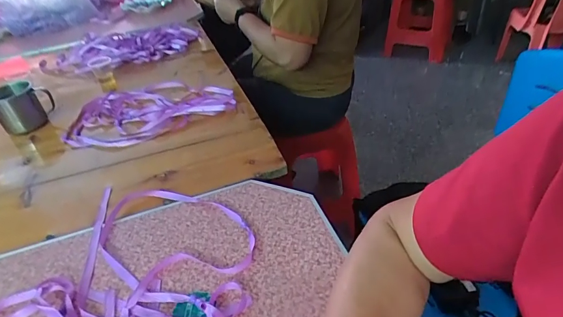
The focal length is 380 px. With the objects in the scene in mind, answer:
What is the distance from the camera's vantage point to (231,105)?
753 mm

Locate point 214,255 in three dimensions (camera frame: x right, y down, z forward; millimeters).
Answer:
(-81, 117, 460)

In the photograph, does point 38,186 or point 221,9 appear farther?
point 221,9

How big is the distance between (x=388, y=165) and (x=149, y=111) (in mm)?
1208

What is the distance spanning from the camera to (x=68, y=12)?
4.467ft

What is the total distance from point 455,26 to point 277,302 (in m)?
1.89

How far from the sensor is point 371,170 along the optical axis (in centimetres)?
162.0

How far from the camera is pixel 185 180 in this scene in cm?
60.0

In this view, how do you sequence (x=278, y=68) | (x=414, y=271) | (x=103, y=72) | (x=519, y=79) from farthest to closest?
(x=278, y=68)
(x=103, y=72)
(x=519, y=79)
(x=414, y=271)

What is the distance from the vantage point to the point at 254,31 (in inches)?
40.22

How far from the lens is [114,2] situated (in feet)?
5.16

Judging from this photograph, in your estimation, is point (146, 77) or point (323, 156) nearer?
point (146, 77)

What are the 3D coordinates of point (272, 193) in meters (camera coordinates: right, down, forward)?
(-0.012, 0.049, 0.538)

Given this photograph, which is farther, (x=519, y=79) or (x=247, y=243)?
(x=519, y=79)

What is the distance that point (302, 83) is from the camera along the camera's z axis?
1054 millimetres

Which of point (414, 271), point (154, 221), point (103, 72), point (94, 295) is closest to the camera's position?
point (414, 271)

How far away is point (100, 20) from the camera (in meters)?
1.37

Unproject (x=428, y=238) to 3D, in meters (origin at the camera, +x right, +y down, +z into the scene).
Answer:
(0.124, 0.067, 0.319)

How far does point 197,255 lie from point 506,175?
0.34 metres

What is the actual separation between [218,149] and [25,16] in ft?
3.59

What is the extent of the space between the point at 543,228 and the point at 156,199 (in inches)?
18.51

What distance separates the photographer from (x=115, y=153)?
0.66 m

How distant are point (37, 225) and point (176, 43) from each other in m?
0.67
